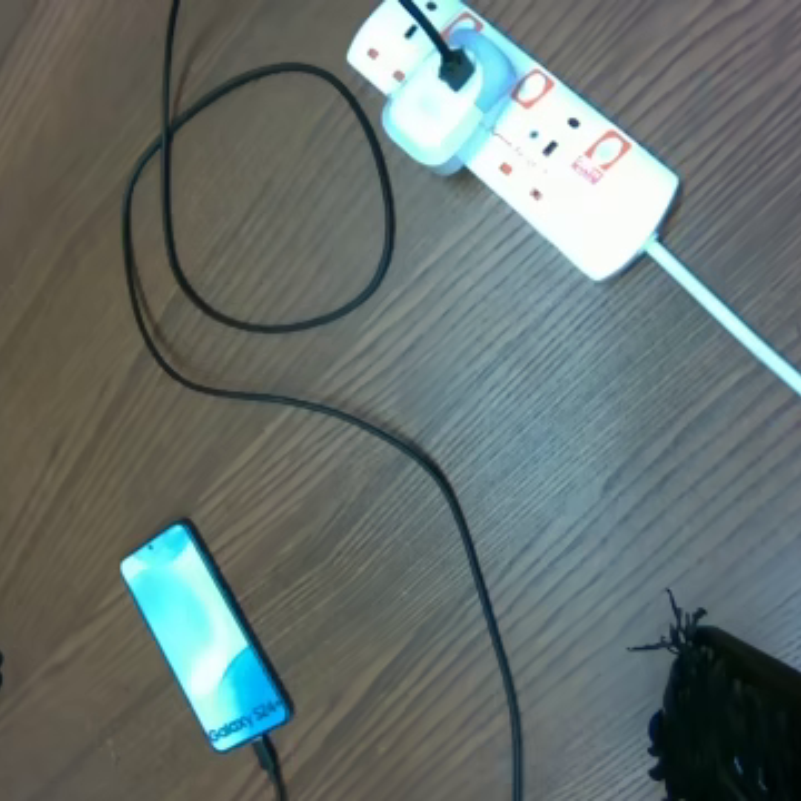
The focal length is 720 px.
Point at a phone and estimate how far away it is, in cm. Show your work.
Position in the image: (179, 588)
Endpoints: (151, 538), (257, 736)
Size in pixels = √((257 - 151)² + (736 - 538)²) = 225 px
Real size ≈ 15.9 cm
Depth = focal length · real size / size in pixels = 720 · 15.9 / 225 = 50.9 cm
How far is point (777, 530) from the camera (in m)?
0.37
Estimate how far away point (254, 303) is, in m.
0.49
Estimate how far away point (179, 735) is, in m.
0.54
